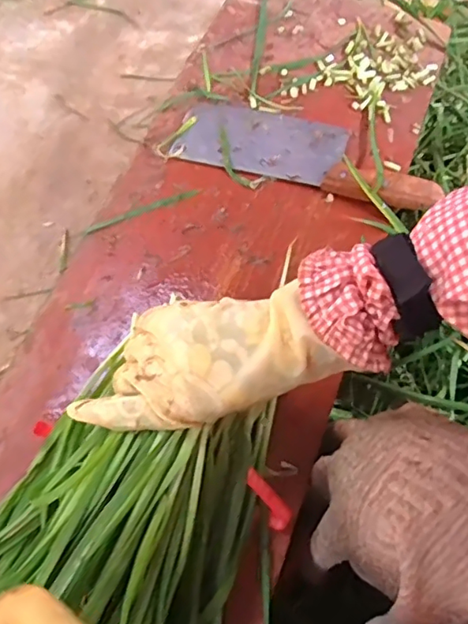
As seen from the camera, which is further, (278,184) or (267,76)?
(267,76)

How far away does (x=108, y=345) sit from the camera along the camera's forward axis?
19.13 inches

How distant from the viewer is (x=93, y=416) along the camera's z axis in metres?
0.35

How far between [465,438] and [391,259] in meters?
0.12

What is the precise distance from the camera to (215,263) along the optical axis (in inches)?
20.16

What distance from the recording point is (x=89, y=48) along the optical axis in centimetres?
124.2

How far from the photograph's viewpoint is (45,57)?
4.035 ft

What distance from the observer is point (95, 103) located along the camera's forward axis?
1.19m

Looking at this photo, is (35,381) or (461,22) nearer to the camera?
(35,381)

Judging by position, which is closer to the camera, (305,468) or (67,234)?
(305,468)

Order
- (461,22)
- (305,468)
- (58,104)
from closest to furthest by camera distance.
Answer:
(305,468), (461,22), (58,104)

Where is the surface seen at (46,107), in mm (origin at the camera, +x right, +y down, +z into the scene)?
(-373, -409, 1144)

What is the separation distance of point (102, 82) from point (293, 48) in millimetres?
669

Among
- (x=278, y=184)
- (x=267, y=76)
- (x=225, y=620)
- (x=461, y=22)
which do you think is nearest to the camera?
(x=225, y=620)

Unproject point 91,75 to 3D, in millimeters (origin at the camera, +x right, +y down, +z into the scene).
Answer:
(-291, -489, 1176)

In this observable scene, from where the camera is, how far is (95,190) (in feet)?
3.31

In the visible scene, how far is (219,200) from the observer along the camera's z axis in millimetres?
544

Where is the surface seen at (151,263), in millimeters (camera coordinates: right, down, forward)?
(-76, -45, 522)

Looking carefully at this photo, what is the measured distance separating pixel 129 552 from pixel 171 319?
139mm

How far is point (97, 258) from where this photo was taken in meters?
0.53

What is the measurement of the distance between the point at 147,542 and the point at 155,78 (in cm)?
105.1

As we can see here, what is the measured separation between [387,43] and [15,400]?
21.31 inches

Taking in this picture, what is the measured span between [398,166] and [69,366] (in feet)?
1.21
